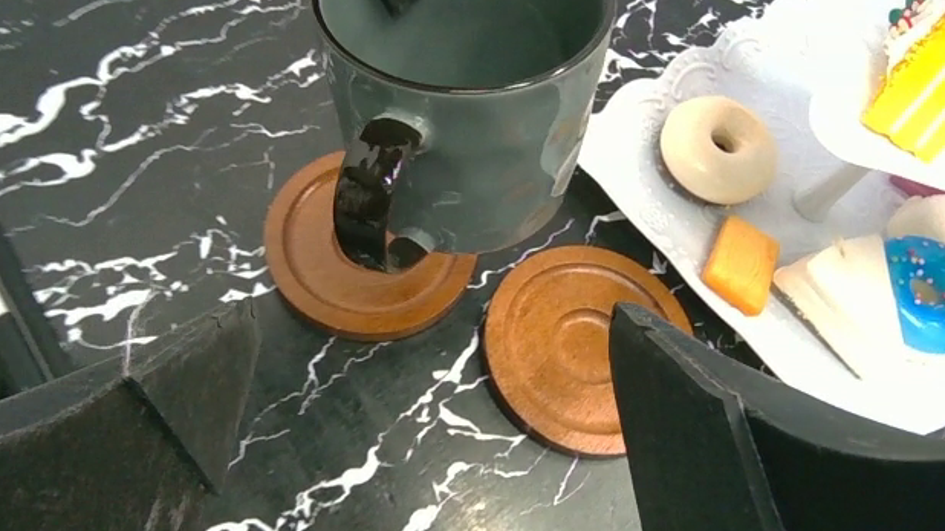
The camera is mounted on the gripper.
Would the beige donut at <716, 140> be in the half of this photo touching the neighbouring image if the neighbour went on the left? No
If one person said the beige donut at <716, 140> is left of the blue donut at <941, 293> and another said the blue donut at <941, 293> is left of the beige donut at <716, 140>, which claim would be right, the second claim or the first claim? The first claim
